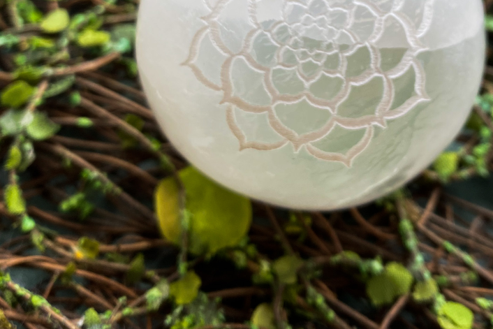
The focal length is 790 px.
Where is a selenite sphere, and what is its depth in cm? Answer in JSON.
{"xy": [311, 34], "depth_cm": 14.4}
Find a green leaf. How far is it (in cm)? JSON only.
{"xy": [202, 211], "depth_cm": 16.3}
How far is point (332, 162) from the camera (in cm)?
14.6
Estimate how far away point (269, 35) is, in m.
0.144
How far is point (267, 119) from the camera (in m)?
0.144
